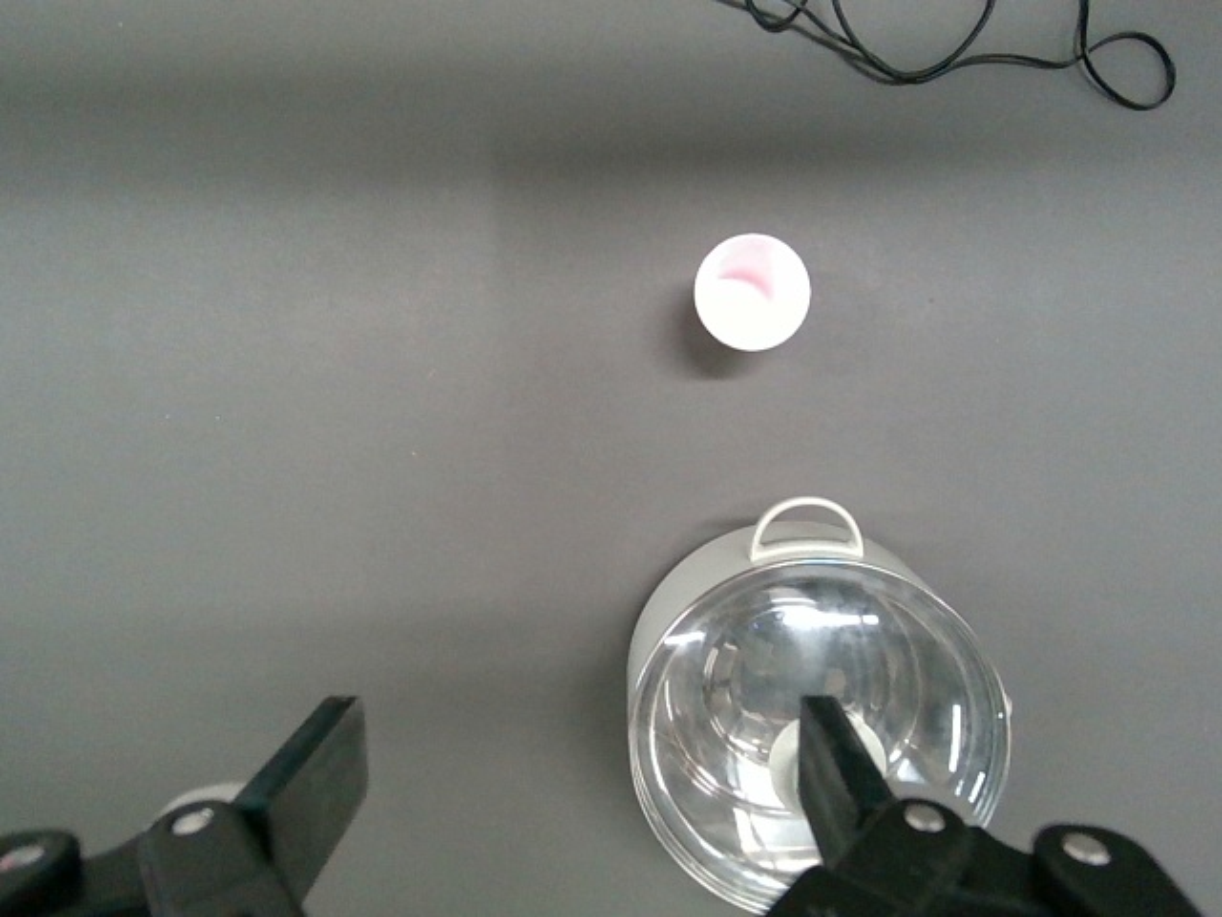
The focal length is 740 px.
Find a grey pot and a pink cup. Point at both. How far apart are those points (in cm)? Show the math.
Grey pot: at (764, 660), depth ≈ 58.0 cm
Pink cup: at (755, 293), depth ≈ 55.3 cm
Offset across the image ≈ 28.2 cm
Depth offset = 58.0 - 55.3 = 2.7 cm
Straight-line distance = √(offset across the image² + depth offset²) = √(28.2² + 2.7²) = 28.3 cm
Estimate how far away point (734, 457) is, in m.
0.586
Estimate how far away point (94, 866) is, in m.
0.105
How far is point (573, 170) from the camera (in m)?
0.571
